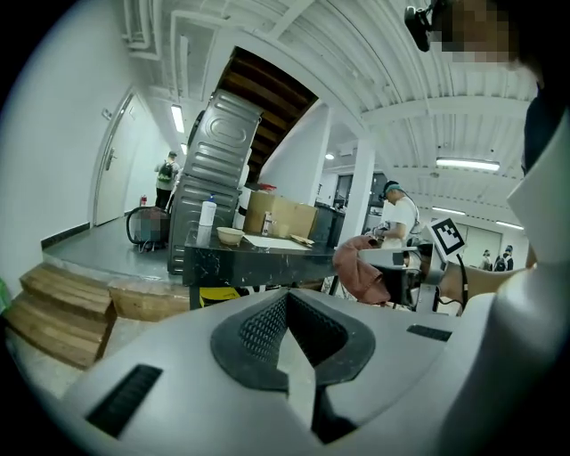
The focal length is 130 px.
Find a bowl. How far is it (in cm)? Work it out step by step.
Position in the image: (231, 234)
Endpoints: (217, 236), (244, 236)
Size in pixels = 244 - 217 = 27 px
Actual size ≈ 10.7 cm
Depth = focal length × actual size / size in pixels = 130 × 10.7 / 27 = 51.5 cm
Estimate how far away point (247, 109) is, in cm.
99.9
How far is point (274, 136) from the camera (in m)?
2.118
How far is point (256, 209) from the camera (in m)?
1.297
